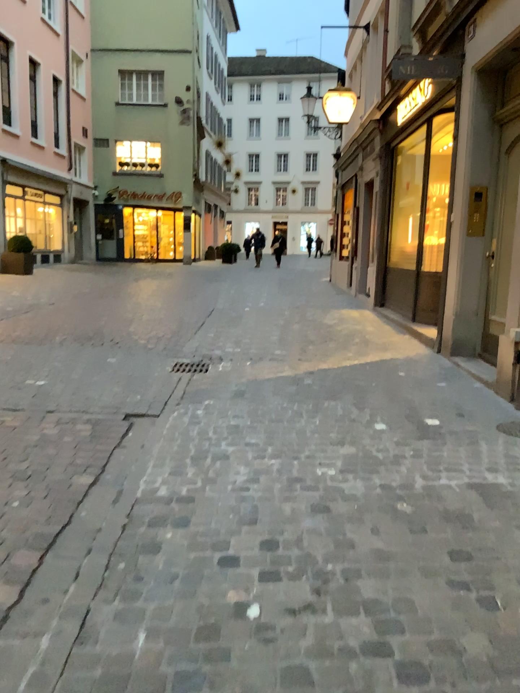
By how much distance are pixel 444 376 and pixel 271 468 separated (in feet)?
7.49

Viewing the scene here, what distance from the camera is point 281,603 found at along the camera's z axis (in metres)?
1.97

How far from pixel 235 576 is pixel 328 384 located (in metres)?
2.60

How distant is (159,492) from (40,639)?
1.03m

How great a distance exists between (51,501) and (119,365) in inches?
85.7

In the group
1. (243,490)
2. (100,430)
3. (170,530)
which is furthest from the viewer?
(100,430)

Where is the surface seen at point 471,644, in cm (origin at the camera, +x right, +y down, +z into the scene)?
(65, 93, 176)

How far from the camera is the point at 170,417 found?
3.86 m

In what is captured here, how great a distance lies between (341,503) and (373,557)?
1.51 ft

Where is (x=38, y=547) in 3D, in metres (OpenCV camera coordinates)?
(-0.87, 0.82, 2.29)

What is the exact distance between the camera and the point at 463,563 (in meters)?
2.21

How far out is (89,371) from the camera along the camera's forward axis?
15.1 ft

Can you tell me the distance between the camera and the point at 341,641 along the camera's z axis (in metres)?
1.78

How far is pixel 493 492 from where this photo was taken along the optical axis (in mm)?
2797

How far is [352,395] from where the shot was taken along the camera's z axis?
4.38 metres

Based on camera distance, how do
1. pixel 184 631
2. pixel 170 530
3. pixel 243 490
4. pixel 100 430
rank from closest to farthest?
pixel 184 631 < pixel 170 530 < pixel 243 490 < pixel 100 430

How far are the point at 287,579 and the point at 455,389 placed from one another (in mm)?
2803

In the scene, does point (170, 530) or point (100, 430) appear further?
point (100, 430)

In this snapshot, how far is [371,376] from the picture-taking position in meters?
4.78

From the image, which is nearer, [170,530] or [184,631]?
[184,631]

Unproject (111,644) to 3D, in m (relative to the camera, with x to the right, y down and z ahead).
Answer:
(-0.45, 0.93, 1.77)

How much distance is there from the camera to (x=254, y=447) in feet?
11.1
